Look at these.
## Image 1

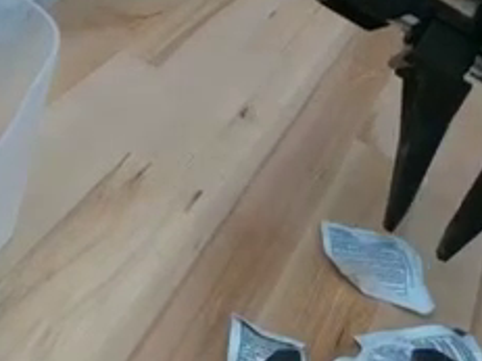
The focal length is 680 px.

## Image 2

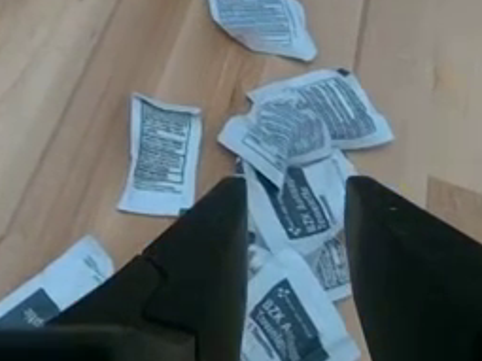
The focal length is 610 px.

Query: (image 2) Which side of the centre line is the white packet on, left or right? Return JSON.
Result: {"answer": "left"}
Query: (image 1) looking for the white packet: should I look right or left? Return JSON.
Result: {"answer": "right"}
